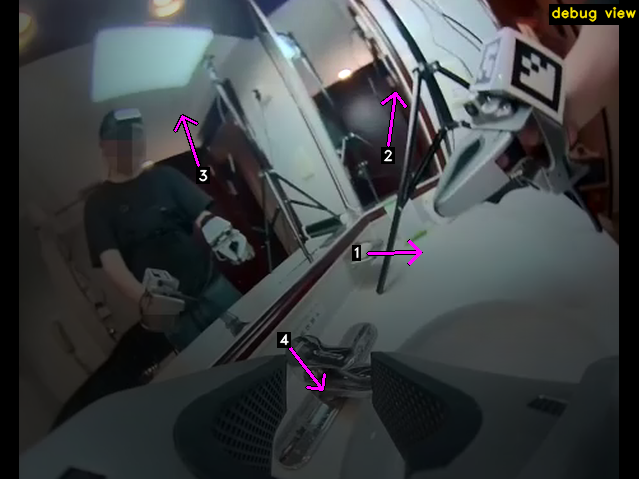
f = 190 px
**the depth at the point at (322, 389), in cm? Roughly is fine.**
20

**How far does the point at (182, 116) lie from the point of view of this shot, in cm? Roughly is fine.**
131

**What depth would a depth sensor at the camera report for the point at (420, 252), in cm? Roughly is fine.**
49

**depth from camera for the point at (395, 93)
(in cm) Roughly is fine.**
69

